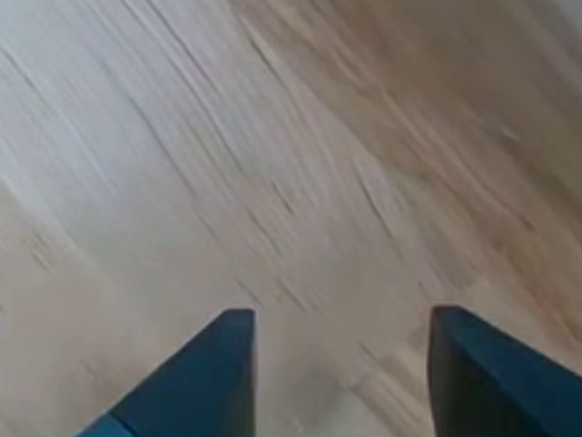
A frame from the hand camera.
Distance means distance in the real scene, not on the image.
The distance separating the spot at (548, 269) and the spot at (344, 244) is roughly 31mm.
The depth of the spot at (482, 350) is 91mm.
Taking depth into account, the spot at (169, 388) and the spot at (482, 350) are 35mm apart.
